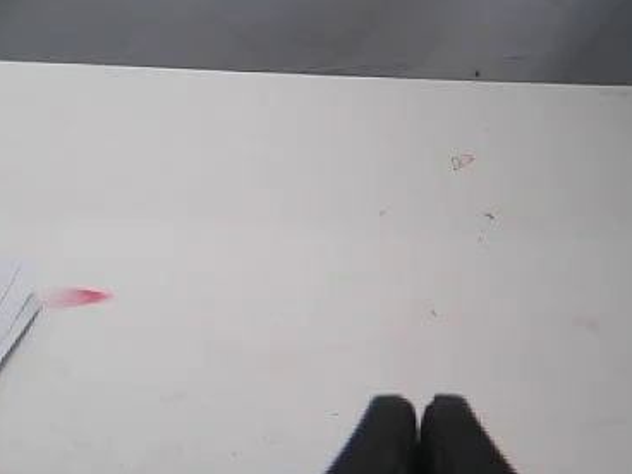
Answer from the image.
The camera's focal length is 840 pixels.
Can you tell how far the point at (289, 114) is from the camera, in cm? 59.5
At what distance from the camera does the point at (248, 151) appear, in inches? 21.7
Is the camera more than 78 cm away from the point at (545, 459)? No
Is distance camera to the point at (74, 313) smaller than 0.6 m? Yes
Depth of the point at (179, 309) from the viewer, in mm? 419
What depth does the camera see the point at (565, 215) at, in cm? 48.4
